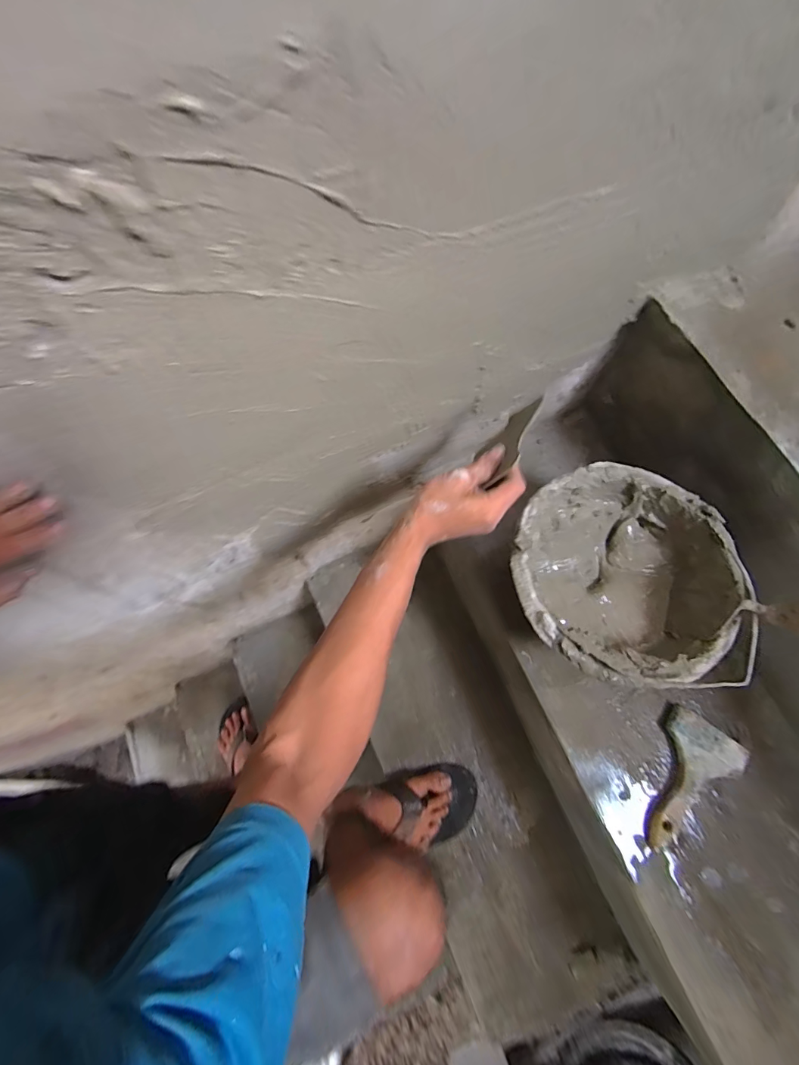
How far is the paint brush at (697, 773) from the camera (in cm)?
54.6
